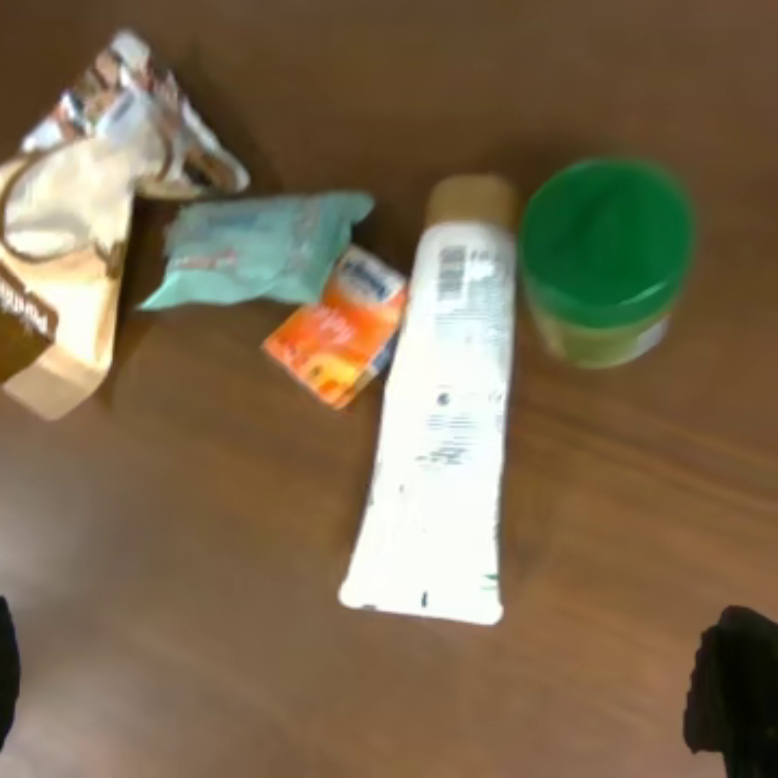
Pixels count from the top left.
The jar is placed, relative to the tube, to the right in this shot.
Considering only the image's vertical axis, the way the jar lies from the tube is up.
